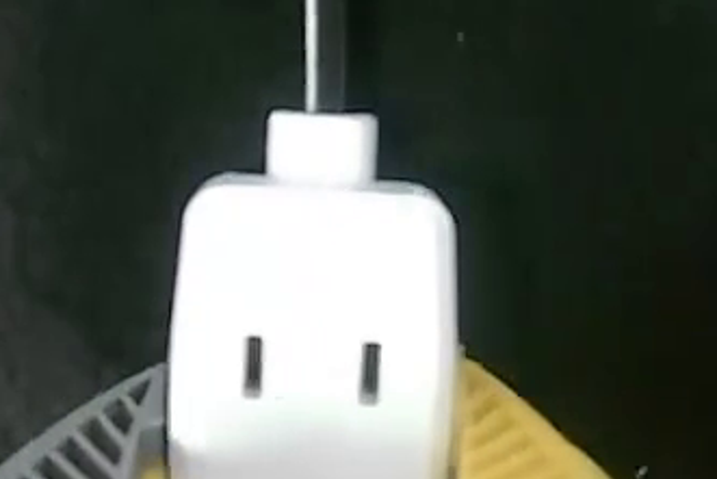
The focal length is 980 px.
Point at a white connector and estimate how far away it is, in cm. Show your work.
Pixel: (315, 289)
Edge pixels: (170, 368), (453, 386)
Span in the image = sqrt((453 - 170)^2 + (386 - 368)^2) = 284 px
Physical span: about 3.0 cm
Distance = focal length * physical span / span in the image = 980 * 3.0 / 284 = 10.4 cm
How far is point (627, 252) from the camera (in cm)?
11.4
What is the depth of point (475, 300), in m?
0.12
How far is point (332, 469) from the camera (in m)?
0.10
